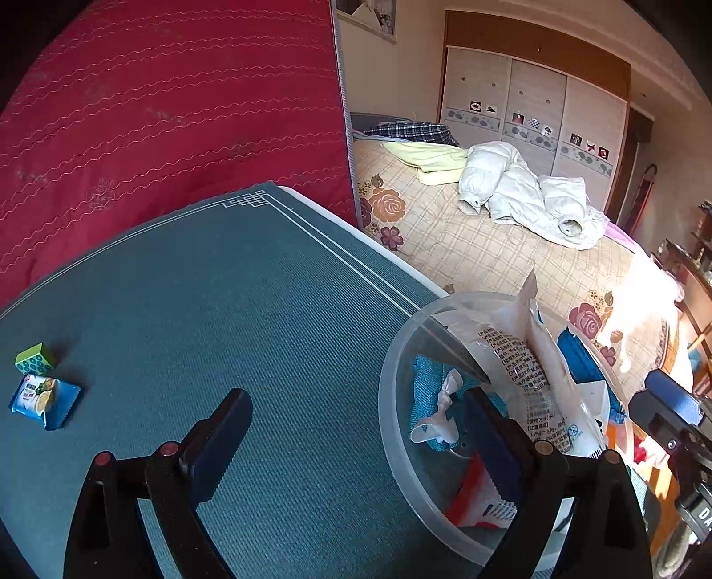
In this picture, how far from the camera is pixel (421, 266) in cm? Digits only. 86.5
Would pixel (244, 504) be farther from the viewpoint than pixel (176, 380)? Nope
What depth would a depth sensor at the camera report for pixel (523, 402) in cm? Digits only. 14.5
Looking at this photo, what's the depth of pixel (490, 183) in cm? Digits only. 76.8
